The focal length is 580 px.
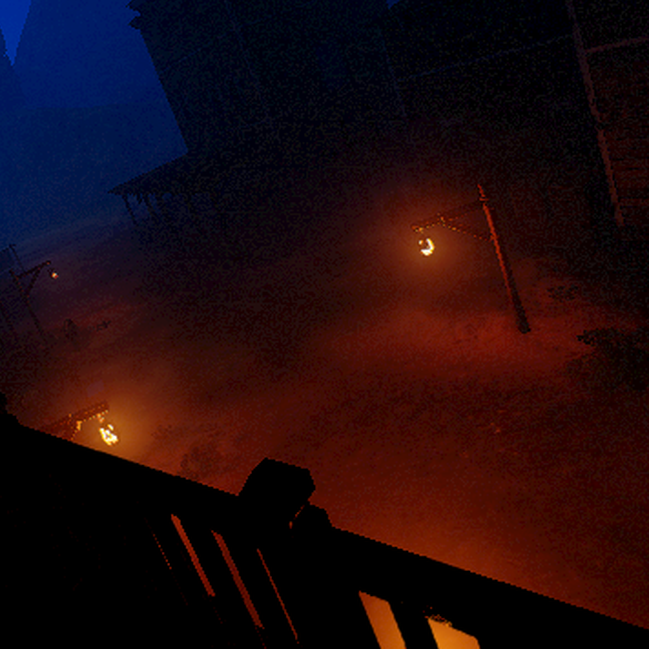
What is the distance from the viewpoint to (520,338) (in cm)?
1311

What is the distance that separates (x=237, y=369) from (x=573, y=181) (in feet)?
31.8

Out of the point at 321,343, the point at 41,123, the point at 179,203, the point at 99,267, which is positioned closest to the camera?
the point at 321,343

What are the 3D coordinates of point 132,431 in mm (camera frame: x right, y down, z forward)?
(-4809, 2617, 14569)

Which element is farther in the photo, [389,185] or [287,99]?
[389,185]

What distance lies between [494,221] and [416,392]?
378 cm

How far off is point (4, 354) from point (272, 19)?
56.0ft

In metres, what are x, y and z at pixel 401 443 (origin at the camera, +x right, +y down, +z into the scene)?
(1.31, 2.06, 11.33)

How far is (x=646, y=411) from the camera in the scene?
33.9 ft

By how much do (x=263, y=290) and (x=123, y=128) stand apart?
171 feet

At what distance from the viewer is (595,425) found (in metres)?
10.4

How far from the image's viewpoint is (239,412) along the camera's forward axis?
13.8m

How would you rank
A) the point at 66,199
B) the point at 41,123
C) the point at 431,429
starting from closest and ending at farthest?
1. the point at 431,429
2. the point at 66,199
3. the point at 41,123

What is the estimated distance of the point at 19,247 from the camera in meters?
52.8

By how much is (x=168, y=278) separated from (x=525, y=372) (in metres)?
17.7

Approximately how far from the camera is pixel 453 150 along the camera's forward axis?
19862 mm

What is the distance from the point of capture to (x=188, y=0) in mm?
23715

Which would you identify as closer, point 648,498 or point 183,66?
point 648,498

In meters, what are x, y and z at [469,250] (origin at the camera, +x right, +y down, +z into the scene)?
(4.19, -2.27, 17.94)

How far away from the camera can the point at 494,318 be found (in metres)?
14.2

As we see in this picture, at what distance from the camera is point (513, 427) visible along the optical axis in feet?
35.7

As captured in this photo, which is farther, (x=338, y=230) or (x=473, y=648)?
(x=338, y=230)

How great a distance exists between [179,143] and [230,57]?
42743mm
